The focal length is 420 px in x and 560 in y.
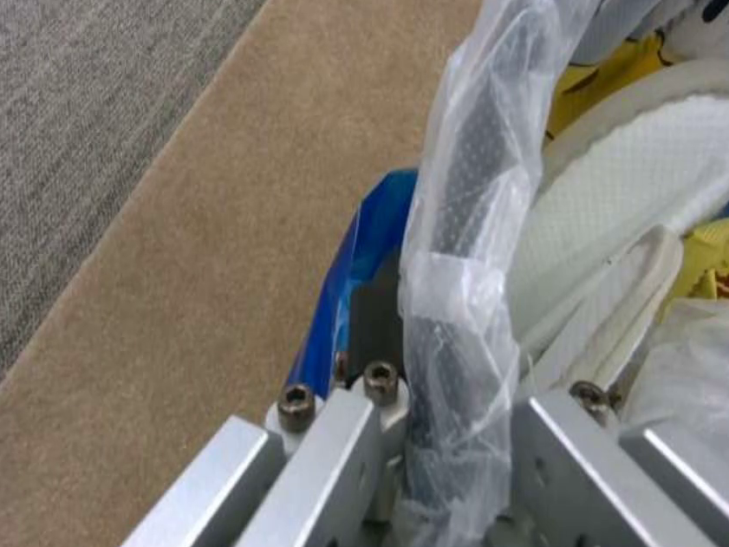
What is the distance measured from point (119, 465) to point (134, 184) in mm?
222

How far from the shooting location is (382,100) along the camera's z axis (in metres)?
0.57

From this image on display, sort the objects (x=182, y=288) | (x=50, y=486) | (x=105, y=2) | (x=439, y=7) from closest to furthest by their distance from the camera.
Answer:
1. (x=50, y=486)
2. (x=182, y=288)
3. (x=105, y=2)
4. (x=439, y=7)

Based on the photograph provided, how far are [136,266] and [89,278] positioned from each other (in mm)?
42

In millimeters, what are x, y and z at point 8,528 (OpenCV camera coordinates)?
(-286, 153, 342)

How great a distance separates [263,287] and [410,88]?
295 millimetres

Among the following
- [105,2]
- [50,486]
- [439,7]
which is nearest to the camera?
[50,486]

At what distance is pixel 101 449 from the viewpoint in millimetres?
373

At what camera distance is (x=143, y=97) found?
0.50 metres

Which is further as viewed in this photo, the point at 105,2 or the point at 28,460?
the point at 105,2

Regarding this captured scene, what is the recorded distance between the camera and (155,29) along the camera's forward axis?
0.54m

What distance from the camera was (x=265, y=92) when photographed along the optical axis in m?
0.53

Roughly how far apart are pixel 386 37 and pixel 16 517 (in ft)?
1.87

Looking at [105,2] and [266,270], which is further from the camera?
[105,2]

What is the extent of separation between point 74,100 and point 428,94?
431 millimetres

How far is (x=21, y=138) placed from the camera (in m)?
0.45

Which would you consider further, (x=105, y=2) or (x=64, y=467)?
(x=105, y=2)

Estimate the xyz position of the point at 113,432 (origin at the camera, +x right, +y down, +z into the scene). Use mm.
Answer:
(-224, 106, 379)

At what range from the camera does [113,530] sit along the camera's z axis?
1.168 feet

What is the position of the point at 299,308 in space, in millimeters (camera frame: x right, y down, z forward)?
(-68, 28, 453)

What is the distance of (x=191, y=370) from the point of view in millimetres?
410

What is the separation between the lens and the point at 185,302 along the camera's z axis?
0.43 metres

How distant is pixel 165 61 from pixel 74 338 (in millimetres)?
273
